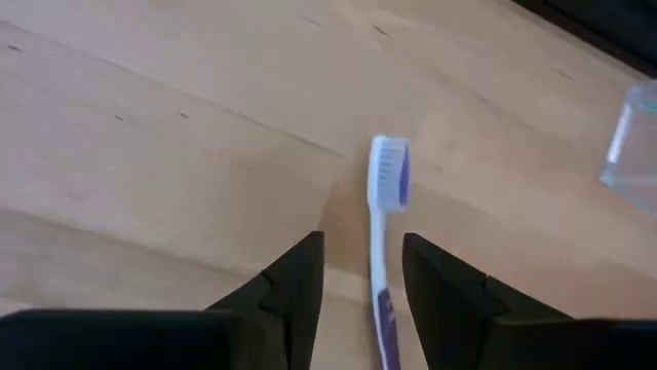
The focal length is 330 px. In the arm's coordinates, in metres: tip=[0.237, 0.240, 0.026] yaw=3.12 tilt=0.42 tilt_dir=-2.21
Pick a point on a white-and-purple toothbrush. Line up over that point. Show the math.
White-and-purple toothbrush: at (382, 217)
Where the gripper would land: (335, 232)
Error right in the picture ≈ 0.020 m
Error up in the picture ≈ 0.005 m
Picture right, in the arm's axes = (cos(yaw), sin(yaw)) = (cos(3.12), sin(3.12)) = (-1.000, 0.022)
Picture up, in the arm's axes = (-sin(yaw), cos(yaw)) = (-0.022, -1.000)
Move = error right × picture right + error up × picture up = 0.020 × (-1.000, 0.022) + 0.005 × (-0.022, -1.000) = (-0.020, -0.005) m
Goal = tip + move = (0.237, 0.240) + (-0.020, -0.005) = (0.217, 0.235) m
Length of the move = √((-0.020)² + (-0.005)²) = 0.021 m
Lined up before the move (within 0.02 m)? 0.021 ≥ 0.02, so no
